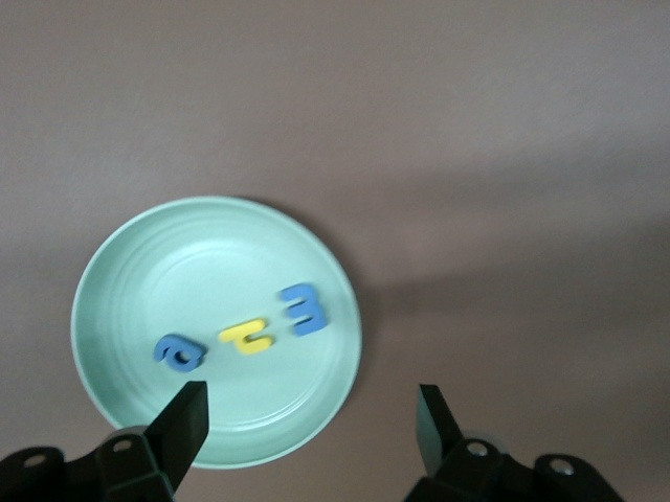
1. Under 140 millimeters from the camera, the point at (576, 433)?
No
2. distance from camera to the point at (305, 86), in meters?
Depth: 0.278 meters.
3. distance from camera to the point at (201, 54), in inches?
The depth is 10.8 inches.
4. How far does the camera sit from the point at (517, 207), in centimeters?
It's about 29.8 centimeters away.
